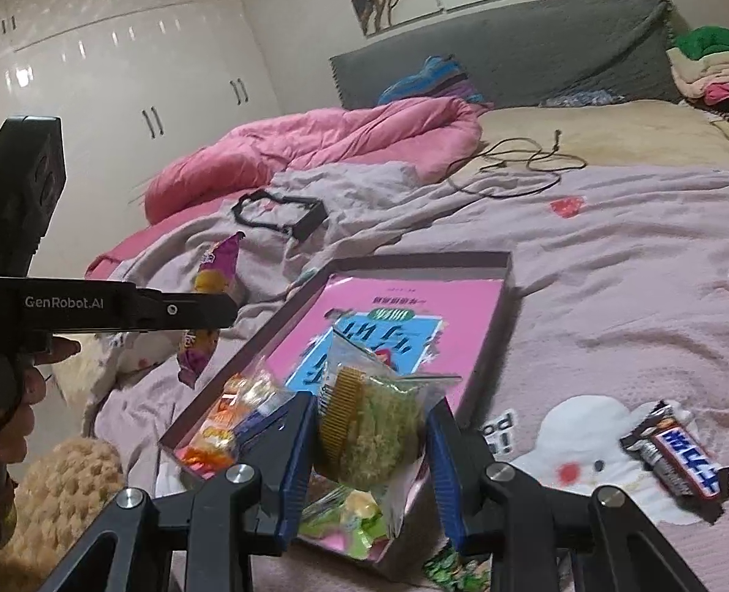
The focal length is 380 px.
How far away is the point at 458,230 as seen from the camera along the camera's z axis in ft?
1.626

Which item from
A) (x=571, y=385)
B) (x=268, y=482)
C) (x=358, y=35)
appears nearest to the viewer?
(x=268, y=482)

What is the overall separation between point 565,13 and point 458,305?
2.024m

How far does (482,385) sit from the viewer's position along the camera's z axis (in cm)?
25.8

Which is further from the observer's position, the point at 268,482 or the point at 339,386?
the point at 339,386

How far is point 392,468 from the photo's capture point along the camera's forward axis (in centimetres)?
9.7

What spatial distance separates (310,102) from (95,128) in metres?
1.635

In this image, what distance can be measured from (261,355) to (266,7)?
3.179 metres

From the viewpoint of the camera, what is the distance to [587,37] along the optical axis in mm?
1315

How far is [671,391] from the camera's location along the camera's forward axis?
0.174 meters

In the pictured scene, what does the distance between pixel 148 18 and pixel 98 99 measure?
0.774 metres

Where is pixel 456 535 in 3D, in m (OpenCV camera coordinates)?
(0.019, 0.050, 0.065)

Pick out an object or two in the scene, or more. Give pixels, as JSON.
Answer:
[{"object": "clear bag", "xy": [370, 428]}]

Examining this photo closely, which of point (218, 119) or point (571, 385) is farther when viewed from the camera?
point (218, 119)

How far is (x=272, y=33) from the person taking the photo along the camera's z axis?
2.448 meters

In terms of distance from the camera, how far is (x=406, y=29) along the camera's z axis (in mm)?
1988

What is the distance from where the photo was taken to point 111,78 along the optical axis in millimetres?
1702

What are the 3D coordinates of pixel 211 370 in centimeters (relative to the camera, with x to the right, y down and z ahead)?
(-17.5, 8.4, 39.8)
